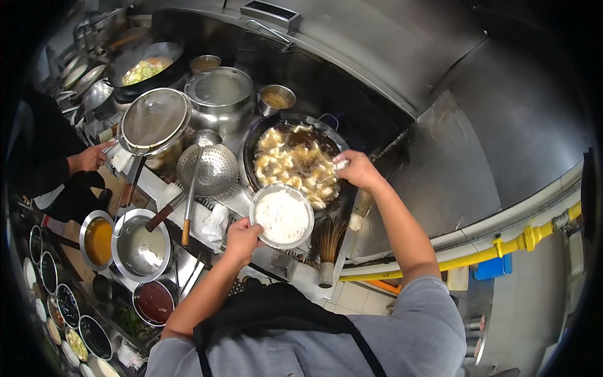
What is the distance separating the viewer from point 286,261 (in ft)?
2.022

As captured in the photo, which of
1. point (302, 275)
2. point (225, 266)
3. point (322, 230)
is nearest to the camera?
point (225, 266)

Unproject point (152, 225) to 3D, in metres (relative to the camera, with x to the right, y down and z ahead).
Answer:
(-0.412, 0.082, 0.410)

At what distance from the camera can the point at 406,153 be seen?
2.317 feet

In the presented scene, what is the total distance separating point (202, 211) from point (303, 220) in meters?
0.345

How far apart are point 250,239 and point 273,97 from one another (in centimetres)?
74.5

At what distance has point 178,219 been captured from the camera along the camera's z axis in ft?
1.806

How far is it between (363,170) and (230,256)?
327 millimetres

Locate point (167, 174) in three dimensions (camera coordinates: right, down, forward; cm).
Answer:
(-51.9, -8.4, 61.4)

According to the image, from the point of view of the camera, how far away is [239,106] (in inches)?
29.31

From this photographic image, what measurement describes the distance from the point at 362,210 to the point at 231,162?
58.4 centimetres

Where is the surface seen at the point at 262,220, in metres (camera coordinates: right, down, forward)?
(-0.094, 0.058, 0.454)

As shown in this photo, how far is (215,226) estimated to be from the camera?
52.9cm

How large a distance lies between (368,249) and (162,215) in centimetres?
68.3

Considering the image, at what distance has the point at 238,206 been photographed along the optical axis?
0.691 metres

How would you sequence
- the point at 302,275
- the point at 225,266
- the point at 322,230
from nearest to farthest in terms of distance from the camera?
1. the point at 225,266
2. the point at 302,275
3. the point at 322,230

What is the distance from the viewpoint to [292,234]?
46.9cm

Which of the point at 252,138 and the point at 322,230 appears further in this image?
the point at 322,230

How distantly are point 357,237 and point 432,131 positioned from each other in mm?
511

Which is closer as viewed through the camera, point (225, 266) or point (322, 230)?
point (225, 266)

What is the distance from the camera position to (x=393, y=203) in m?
0.366

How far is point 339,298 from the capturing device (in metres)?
1.414
